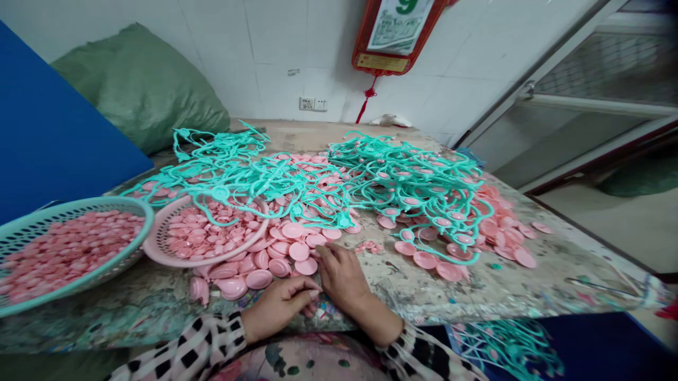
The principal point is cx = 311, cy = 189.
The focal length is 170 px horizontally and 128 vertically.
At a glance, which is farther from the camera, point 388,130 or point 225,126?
point 388,130

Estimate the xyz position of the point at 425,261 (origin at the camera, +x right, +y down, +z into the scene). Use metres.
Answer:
(0.246, 0.206, 0.359)

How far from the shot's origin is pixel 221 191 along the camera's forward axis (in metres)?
0.316

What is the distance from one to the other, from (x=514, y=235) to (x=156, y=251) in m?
0.809

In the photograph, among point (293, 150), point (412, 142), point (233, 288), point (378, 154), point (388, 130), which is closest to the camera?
point (233, 288)

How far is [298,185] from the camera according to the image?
43.8 cm

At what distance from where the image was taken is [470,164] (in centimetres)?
44.7

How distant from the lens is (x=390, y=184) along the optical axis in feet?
1.469

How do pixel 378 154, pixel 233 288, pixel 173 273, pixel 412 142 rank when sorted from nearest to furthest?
pixel 233 288, pixel 173 273, pixel 378 154, pixel 412 142

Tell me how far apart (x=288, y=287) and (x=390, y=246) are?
0.849 feet

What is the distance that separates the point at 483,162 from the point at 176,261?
1827 mm

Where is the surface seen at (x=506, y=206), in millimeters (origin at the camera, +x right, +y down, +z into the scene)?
(617, 73, 525)

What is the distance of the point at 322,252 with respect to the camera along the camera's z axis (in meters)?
0.319

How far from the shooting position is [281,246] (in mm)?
351

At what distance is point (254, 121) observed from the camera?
1.082 m

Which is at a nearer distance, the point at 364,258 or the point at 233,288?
the point at 233,288

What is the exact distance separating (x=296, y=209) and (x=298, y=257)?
14.2 cm

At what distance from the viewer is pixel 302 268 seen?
320 mm

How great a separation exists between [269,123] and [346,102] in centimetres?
49.7

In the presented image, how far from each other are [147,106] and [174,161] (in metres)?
0.227

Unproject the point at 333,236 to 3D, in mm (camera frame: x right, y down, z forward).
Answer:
(53, 144, 387)

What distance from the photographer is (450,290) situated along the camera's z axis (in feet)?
1.075
